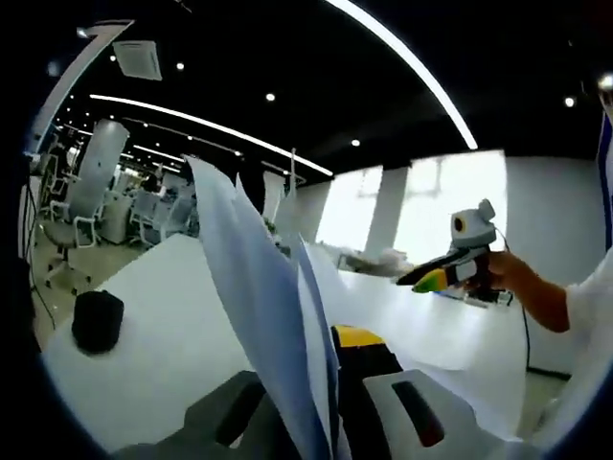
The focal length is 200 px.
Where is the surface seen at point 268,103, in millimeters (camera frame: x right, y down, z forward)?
(-977, -2204, 2886)

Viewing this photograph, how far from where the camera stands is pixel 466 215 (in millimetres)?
261

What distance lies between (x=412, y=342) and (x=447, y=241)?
8.449ft

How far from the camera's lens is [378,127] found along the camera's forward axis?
9.628ft

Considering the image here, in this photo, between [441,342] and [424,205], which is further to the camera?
[424,205]

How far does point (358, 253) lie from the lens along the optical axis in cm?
376.8

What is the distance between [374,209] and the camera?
373.9 centimetres

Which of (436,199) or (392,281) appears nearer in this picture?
(392,281)

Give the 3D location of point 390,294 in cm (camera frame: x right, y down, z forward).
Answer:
(29.3, 28.7, 84.3)

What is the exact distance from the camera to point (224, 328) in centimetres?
23.1

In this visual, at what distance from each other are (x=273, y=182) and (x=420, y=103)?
16.040 ft

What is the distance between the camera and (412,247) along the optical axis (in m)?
2.876

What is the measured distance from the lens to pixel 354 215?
418.5cm

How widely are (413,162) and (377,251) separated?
1.730 metres

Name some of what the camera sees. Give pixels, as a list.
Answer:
- printing papers [259, 287]

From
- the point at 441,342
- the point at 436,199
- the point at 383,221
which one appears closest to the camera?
the point at 441,342

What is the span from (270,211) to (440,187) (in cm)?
483.1

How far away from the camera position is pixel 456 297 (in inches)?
43.63
